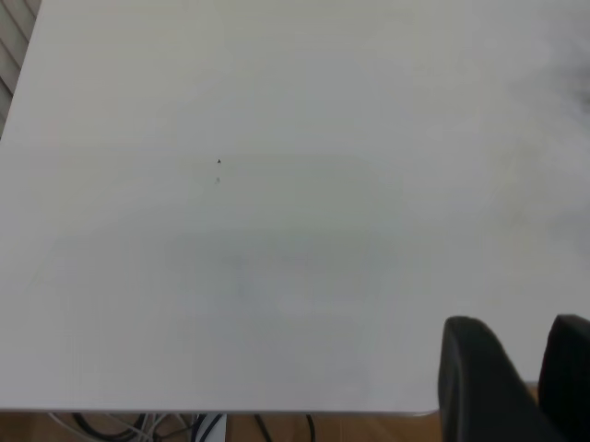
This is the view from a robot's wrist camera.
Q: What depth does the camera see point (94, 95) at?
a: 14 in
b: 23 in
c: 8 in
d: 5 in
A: b
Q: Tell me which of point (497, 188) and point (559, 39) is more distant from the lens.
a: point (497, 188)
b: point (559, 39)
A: b
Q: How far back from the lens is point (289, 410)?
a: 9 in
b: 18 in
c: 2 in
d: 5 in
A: b
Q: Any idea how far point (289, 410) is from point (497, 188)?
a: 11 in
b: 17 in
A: a
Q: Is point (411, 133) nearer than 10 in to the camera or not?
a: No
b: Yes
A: a
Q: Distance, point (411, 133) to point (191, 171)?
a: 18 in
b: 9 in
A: b
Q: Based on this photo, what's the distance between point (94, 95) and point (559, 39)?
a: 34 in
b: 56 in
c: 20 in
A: c
